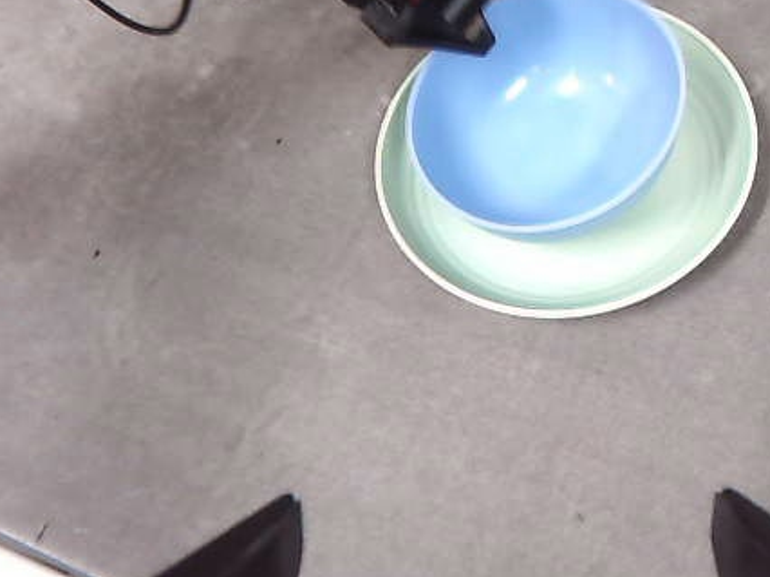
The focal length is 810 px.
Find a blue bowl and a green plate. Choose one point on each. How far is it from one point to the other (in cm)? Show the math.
Blue bowl: at (546, 98), depth ~ 46.4 cm
Green plate: at (691, 217), depth ~ 42.5 cm
Offset across the image ~ 10.4 cm
Depth offset = 46.4 - 42.5 = 3.9 cm
Straight-line distance = sqrt(offset across the image**2 + depth offset**2) = sqrt(10.4**2 + 3.9**2) = 11.1 cm
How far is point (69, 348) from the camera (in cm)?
44.9
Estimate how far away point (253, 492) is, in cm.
40.2
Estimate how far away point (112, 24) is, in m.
0.546
